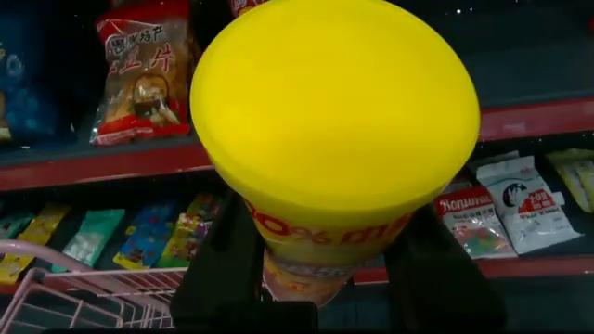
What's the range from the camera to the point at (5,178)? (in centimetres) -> I'd estimate 51.8 centimetres.
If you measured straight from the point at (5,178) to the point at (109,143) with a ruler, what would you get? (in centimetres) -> Approximately 21.0 centimetres.
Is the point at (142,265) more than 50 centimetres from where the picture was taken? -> Yes
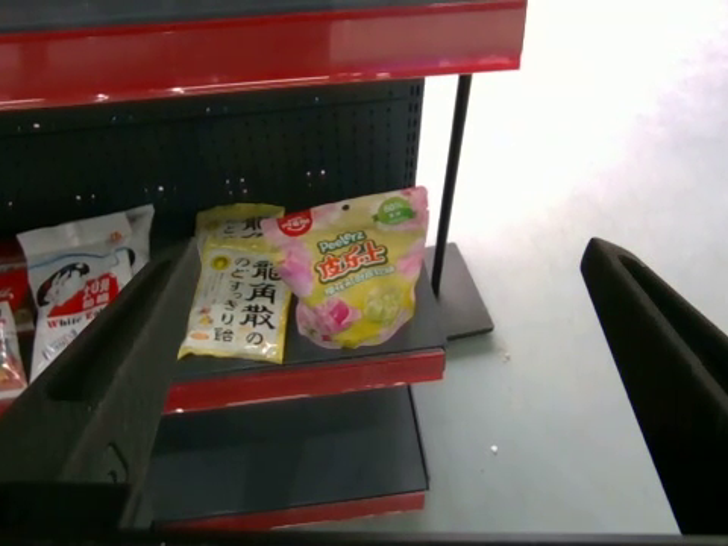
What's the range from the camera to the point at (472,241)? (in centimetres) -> I'd estimate 143.0 centimetres.
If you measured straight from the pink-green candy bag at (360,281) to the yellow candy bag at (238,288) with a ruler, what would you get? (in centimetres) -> Approximately 18.8 centimetres.
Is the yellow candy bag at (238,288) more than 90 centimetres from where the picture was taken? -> No
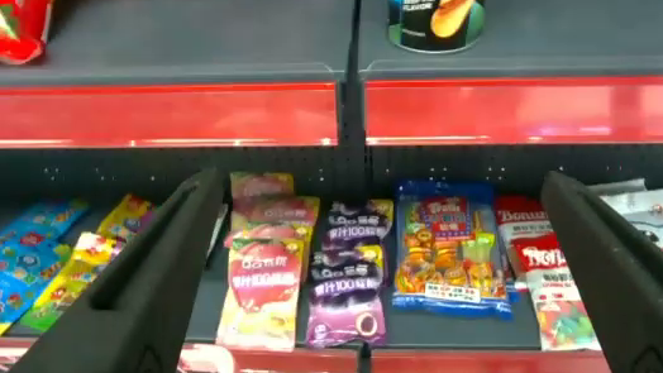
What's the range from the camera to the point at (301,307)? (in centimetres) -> I'd estimate 58.2 centimetres.
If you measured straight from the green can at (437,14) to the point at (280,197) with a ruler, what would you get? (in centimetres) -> Approximately 52.3 centimetres.
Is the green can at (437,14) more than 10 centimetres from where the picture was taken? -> Yes
